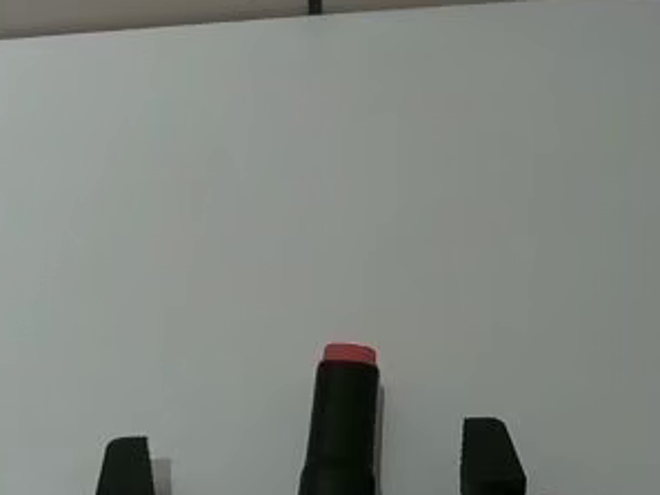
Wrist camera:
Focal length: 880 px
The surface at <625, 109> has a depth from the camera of 257 mm.
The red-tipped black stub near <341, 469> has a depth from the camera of 176 mm.
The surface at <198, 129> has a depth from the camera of 252 mm.
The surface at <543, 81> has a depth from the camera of 263 mm.
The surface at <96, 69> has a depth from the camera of 264 mm.
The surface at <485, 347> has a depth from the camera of 212 mm.
